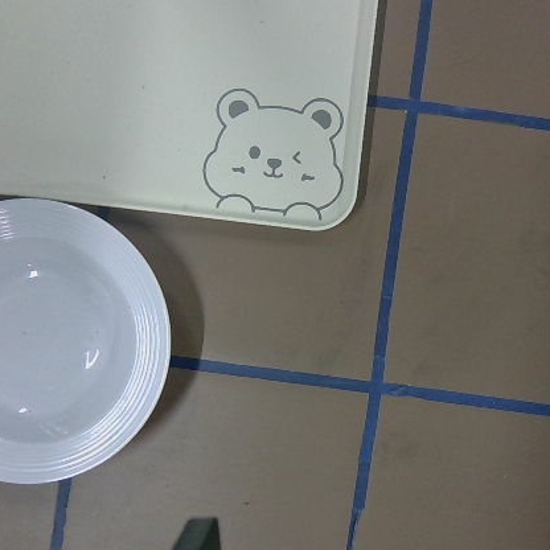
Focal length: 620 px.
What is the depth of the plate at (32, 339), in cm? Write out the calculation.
True span ≈ 22.2 cm
Edges: (51, 202), (51, 481)
Apparent span = 481 − 202 = 279 px
Distance = focal length × true span ÷ apparent span = 620 × 22.2 ÷ 279 = 49.3 cm
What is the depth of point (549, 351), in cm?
51.8
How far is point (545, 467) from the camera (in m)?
0.520
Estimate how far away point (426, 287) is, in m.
0.516
